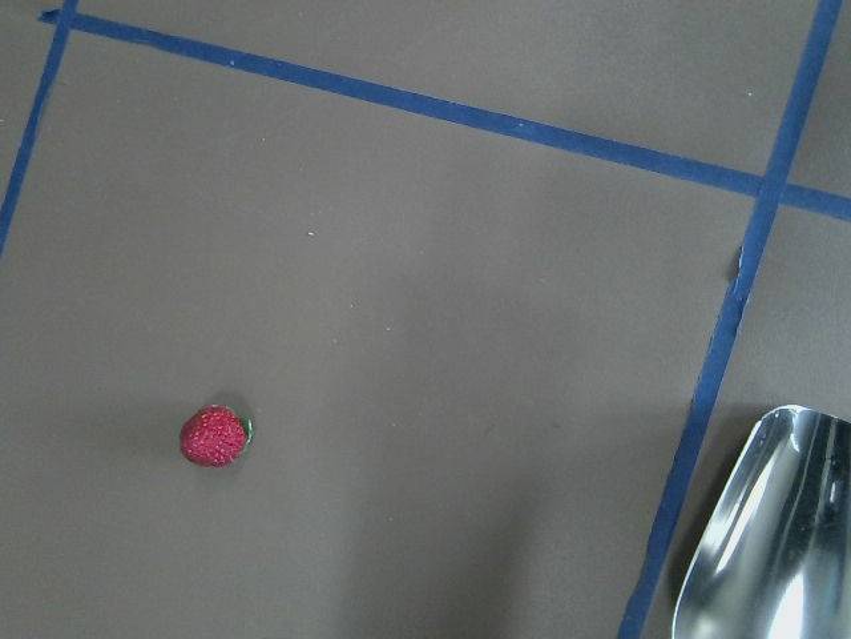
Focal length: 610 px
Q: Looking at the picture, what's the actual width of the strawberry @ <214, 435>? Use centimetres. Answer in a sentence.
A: It measures about 3.1cm.
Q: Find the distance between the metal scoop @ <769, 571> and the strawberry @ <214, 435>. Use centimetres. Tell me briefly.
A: Estimated: 26.5cm.
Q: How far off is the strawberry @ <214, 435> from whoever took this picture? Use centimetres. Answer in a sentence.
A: It's 31.0cm away.
